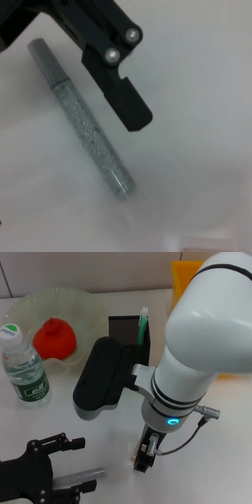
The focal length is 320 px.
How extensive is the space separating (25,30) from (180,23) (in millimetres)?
104

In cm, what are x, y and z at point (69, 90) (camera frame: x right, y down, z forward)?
(-3.5, -2.2, 19.7)

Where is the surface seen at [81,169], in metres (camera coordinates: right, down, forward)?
(-0.028, 0.027, 0.200)

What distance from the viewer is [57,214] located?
0.20 m

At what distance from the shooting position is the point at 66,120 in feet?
0.67

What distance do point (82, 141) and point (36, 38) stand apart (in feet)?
0.25

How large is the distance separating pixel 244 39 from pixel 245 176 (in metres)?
0.09

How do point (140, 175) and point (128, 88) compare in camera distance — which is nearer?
point (128, 88)

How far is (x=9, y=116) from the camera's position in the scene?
0.675 feet

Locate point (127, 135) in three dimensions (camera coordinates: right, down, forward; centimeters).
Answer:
(0.1, 0.6, 20.4)

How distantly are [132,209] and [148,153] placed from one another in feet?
0.12

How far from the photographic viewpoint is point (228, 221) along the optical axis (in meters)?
0.20

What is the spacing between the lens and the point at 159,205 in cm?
19.6

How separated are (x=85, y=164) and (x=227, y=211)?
0.09m

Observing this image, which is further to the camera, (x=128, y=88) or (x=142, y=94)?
(x=142, y=94)

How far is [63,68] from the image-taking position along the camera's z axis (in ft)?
0.69

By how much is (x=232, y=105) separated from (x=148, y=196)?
8.1cm

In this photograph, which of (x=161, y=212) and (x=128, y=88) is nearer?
(x=128, y=88)

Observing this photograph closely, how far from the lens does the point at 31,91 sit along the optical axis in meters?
0.21

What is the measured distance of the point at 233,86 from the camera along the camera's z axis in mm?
209

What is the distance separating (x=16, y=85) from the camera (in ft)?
0.69
